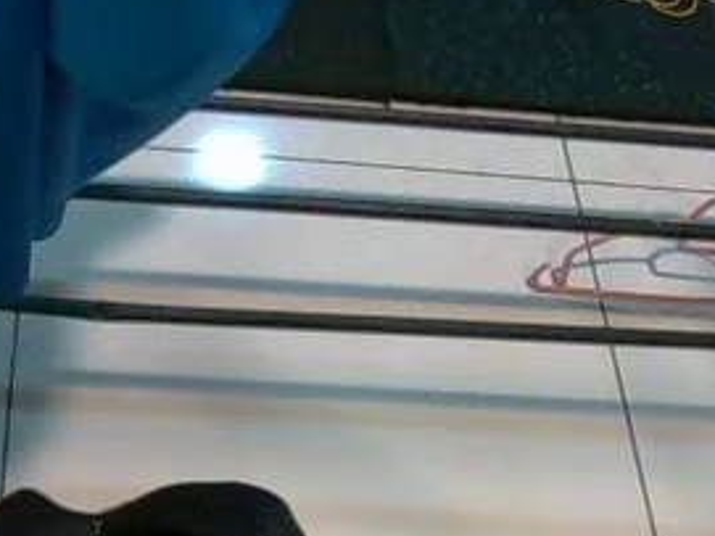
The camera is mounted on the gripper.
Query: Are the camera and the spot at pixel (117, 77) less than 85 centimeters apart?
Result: yes
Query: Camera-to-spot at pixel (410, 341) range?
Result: 100.7 centimeters
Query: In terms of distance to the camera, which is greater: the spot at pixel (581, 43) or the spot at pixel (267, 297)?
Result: the spot at pixel (581, 43)
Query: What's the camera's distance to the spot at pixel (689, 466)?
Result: 101.9 centimeters
